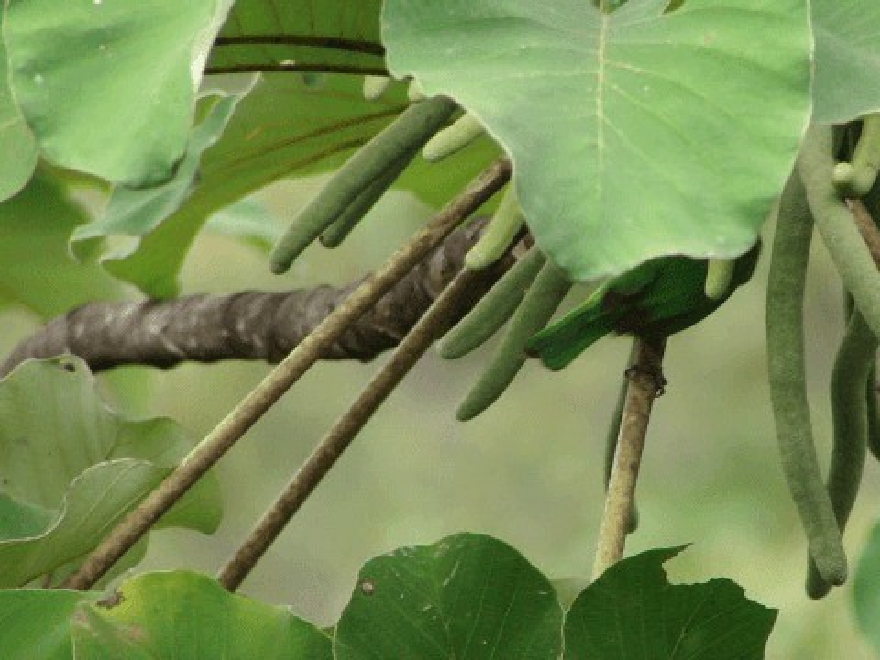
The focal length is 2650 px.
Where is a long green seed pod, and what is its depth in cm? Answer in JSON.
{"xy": [796, 384], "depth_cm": 125.2}
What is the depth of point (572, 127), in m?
1.094
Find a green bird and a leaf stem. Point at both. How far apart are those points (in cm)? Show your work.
Green bird: pixel (638, 307), depth ≈ 138.6 cm
Leaf stem: pixel (285, 380), depth ≈ 135.6 cm
Offset across the image ≈ 18.5 cm
Depth offset = 138.6 - 135.6 = 3.0 cm
Distance = √(offset across the image² + depth offset²) = √(18.5² + 3.0²) = 18.7 cm
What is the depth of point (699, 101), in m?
1.119
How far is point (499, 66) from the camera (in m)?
1.129
